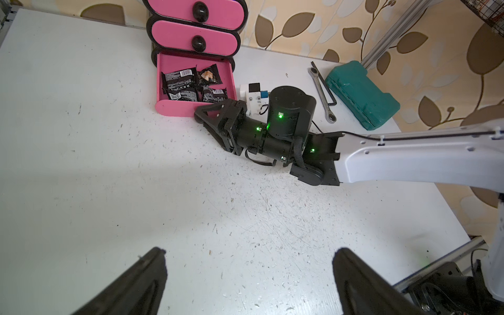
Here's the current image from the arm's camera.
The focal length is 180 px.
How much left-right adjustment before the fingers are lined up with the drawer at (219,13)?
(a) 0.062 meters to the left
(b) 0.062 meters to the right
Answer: a
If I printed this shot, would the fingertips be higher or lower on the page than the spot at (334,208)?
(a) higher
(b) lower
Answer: b
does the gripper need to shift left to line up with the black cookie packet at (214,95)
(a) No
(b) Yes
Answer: b
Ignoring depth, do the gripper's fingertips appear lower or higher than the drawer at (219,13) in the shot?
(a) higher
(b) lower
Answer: b
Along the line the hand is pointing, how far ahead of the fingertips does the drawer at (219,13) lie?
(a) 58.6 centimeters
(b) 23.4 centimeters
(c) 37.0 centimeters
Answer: c
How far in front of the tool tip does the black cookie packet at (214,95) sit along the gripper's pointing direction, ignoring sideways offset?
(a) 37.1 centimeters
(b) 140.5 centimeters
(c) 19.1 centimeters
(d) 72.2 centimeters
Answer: a
